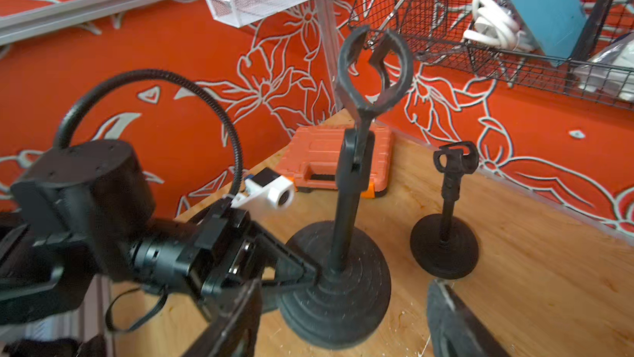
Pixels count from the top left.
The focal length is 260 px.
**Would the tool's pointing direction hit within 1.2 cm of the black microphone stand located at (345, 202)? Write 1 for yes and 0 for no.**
0

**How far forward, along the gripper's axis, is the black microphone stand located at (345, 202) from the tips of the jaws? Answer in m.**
0.085 m.

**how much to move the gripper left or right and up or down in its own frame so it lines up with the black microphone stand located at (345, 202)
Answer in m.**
Left by 0.001 m, down by 0.026 m.

